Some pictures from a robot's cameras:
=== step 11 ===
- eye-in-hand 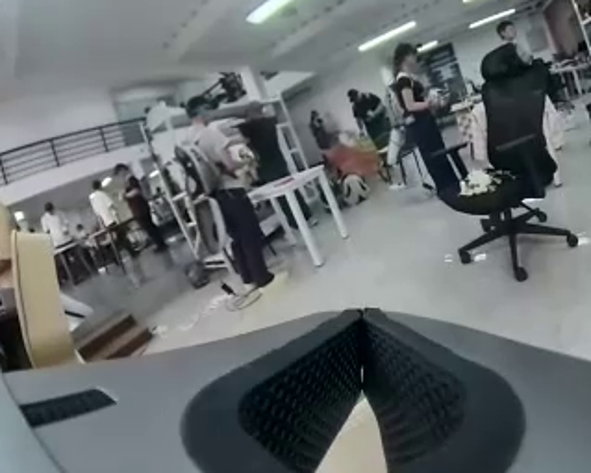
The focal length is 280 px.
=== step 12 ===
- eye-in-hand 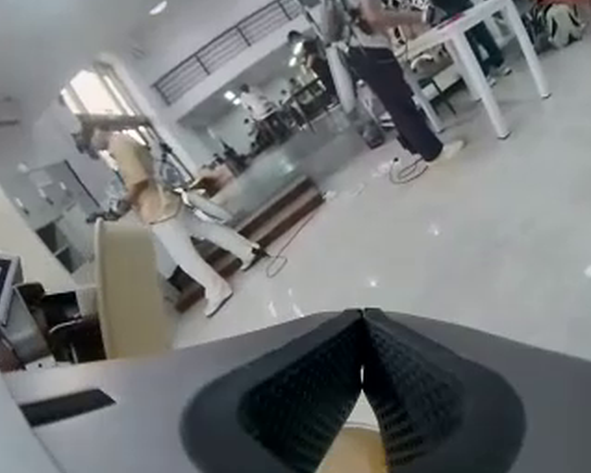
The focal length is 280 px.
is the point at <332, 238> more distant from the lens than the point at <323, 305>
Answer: Yes
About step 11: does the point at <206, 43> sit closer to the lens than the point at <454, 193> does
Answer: No
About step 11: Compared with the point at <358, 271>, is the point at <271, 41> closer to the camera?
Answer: No
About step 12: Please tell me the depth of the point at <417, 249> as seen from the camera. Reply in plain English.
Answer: From the lens, the point at <417, 249> is about 3.9 feet away.
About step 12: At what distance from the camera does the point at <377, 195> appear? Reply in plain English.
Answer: The range from the camera to the point at <377, 195> is 6.0 feet.
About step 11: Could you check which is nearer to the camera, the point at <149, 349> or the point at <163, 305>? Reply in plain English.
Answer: Looking at the point at <149, 349> and the point at <163, 305>, the camera sits closer to the point at <149, 349>.
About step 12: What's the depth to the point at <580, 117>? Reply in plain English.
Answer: The distance between the lens and the point at <580, 117> is 2.8 feet.
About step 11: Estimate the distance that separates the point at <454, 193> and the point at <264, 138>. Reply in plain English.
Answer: The point at <454, 193> and the point at <264, 138> sit about 7.6 feet from each other.
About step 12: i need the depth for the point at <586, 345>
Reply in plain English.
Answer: The point at <586, 345> has a depth from the camera of 1.5 feet.
